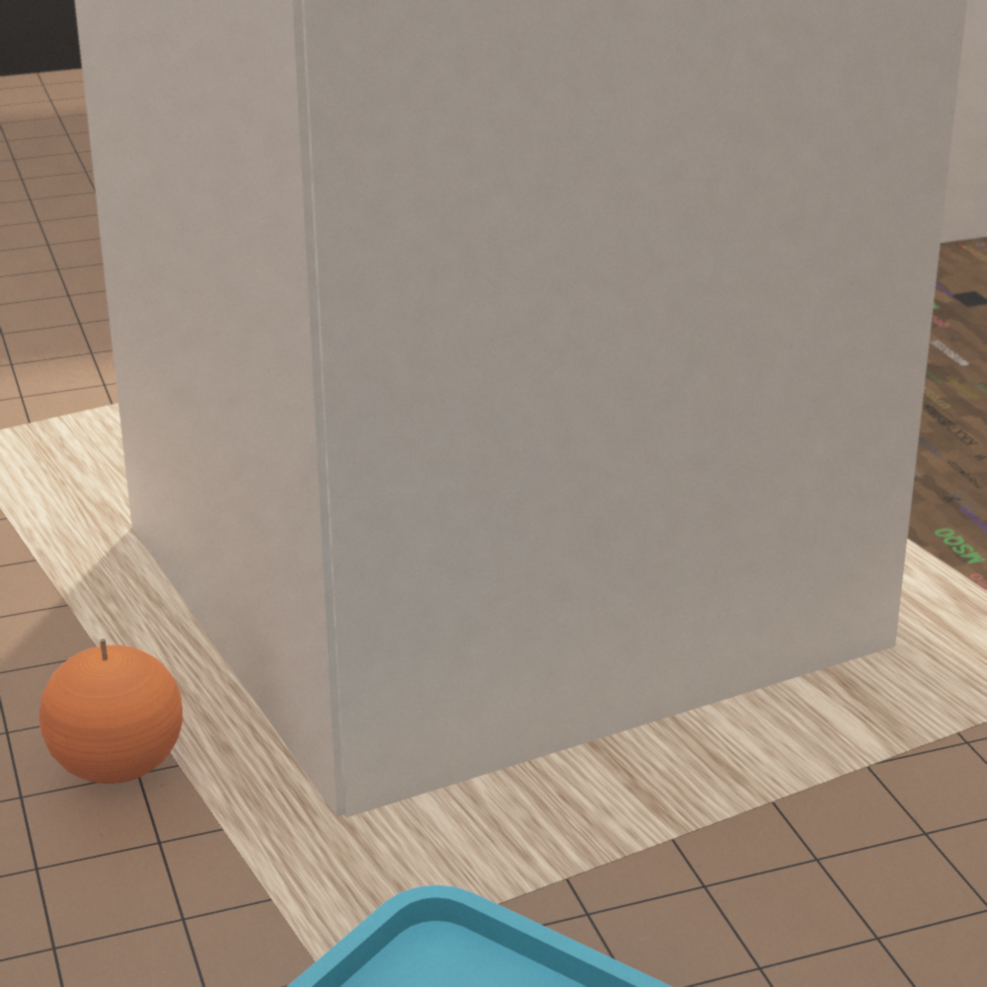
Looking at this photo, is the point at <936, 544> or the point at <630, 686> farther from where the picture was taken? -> The point at <936, 544> sits farther back.
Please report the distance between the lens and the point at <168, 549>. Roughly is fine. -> It's 1.03 meters away.
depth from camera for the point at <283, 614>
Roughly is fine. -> The camera is 0.87 meters from the point at <283, 614>.
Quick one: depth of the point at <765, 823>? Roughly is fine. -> Approximately 0.86 meters.
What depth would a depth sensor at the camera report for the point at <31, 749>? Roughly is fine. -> 0.91 meters, roughly.
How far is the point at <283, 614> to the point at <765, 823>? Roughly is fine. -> Straight line: 0.23 meters.
